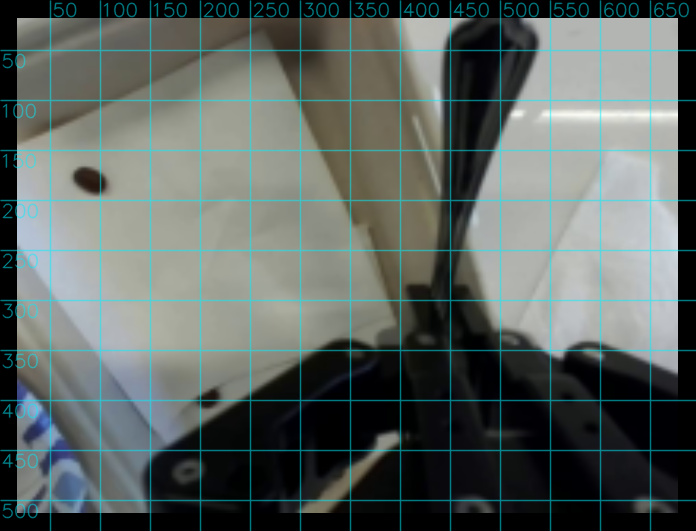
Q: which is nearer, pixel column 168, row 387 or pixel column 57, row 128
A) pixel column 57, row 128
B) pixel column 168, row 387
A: A
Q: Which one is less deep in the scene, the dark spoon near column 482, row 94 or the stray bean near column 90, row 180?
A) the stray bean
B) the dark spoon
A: B
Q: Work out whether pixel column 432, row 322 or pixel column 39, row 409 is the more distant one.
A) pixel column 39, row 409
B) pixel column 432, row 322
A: A
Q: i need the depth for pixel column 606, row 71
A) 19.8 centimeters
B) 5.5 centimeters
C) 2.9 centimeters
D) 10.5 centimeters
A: A
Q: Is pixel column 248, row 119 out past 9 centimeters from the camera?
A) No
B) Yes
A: B
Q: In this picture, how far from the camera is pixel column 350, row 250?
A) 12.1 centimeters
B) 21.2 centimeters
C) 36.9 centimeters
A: B
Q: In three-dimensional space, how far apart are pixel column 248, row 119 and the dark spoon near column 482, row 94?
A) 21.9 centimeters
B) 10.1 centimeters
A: B
